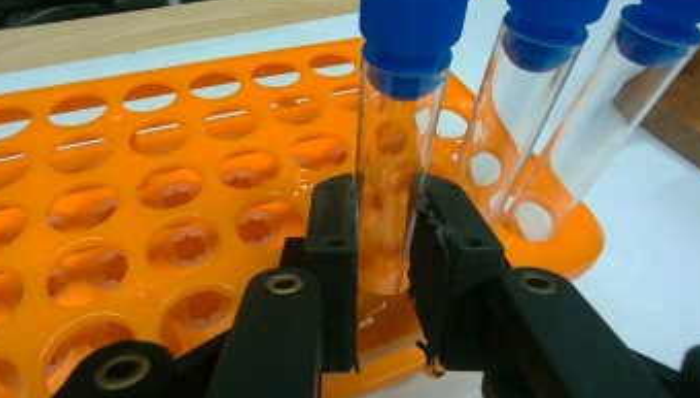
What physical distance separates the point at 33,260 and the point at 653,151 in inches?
10.43

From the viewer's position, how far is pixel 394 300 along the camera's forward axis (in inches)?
3.74

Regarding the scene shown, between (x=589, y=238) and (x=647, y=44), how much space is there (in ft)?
0.19

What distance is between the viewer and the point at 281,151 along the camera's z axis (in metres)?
0.14

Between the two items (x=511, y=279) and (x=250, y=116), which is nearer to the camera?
(x=511, y=279)

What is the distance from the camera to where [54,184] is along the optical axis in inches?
4.85

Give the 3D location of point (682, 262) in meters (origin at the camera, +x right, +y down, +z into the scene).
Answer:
(0.134, 0.026, 0.181)

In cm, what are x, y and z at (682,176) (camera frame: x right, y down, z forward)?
(16.1, -1.1, 21.7)

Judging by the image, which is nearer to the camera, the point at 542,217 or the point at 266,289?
the point at 266,289

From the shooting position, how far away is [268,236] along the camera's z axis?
0.12 metres

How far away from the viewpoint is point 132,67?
249 millimetres

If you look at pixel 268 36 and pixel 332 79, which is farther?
pixel 268 36

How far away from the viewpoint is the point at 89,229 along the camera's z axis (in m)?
0.12

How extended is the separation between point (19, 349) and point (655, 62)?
13.9 centimetres

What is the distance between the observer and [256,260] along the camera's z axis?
0.363 feet

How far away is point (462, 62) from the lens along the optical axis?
10.88 inches

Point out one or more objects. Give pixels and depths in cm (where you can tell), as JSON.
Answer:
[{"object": "orange rack", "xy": [112, 209], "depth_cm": 12.3}, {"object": "clear test tube", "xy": [398, 128]}]

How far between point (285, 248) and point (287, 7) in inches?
12.36
